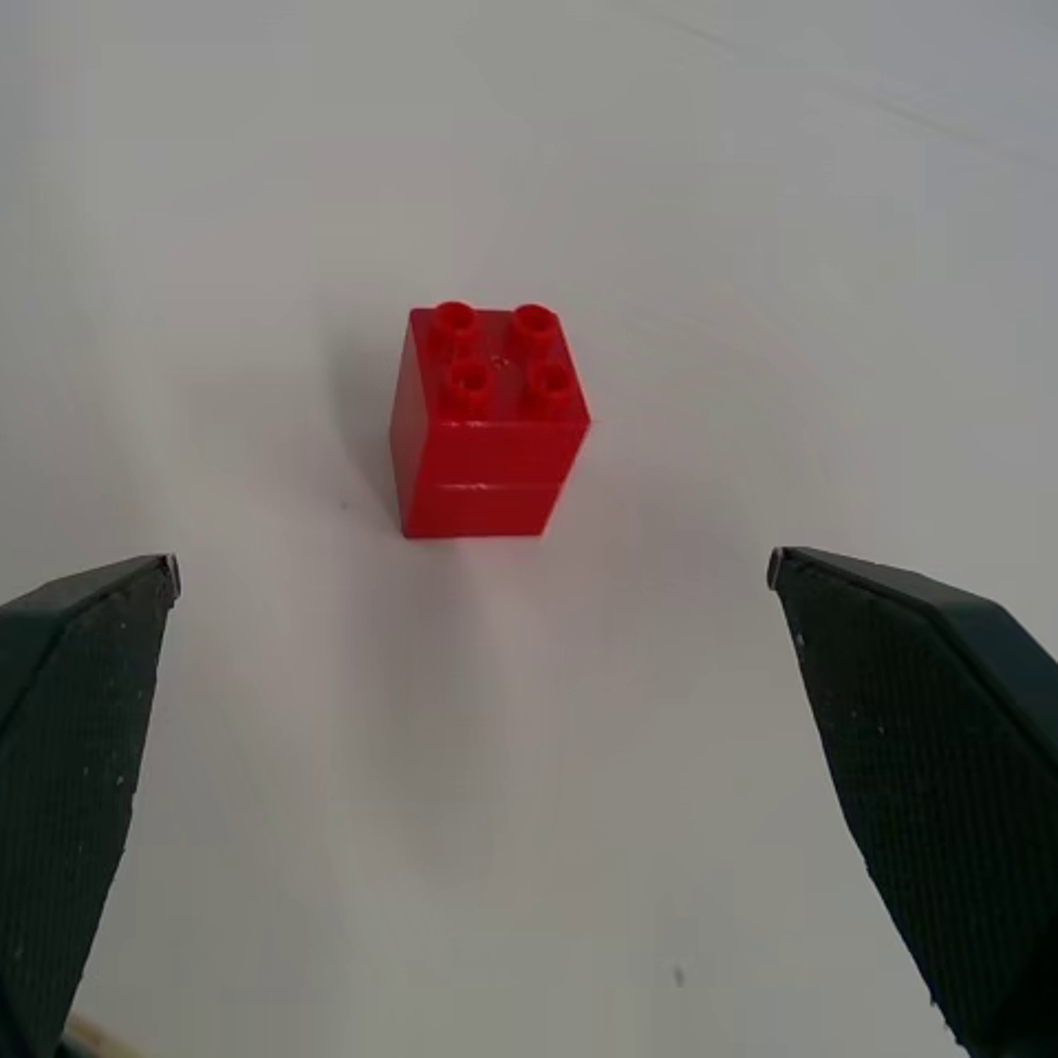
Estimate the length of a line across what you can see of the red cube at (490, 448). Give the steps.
Physical size ≈ 4.6 cm
Endpoints: (490, 311), (490, 534)
Size in pixels = 534 − 311 = 223 px
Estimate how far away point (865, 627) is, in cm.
8.3
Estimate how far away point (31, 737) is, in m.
0.066
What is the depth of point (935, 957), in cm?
7.1
